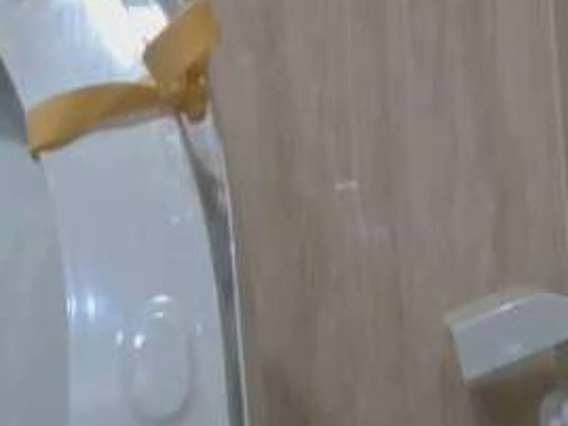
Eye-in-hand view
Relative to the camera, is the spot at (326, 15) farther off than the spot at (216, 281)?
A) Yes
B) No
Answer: A)
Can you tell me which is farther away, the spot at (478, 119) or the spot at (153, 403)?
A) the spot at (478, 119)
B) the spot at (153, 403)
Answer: A)
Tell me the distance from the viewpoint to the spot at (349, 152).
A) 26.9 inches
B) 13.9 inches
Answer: A)
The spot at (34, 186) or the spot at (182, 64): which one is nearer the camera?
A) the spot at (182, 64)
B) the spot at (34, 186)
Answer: A)
